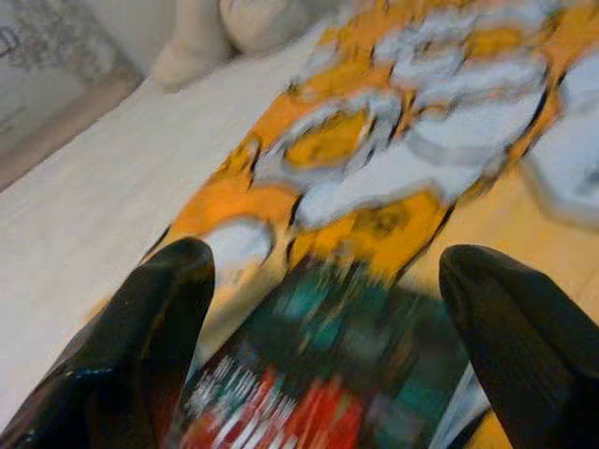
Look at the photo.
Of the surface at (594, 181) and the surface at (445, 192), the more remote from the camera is the surface at (445, 192).
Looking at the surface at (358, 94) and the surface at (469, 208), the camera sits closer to the surface at (469, 208).
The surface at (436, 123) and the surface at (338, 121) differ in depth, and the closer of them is the surface at (436, 123).
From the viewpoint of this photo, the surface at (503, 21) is 557 millimeters away.
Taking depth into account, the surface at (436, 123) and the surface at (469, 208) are 153 millimeters apart.
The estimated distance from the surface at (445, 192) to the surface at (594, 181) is 98 millimeters.
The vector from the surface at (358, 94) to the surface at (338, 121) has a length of 73 millimeters.
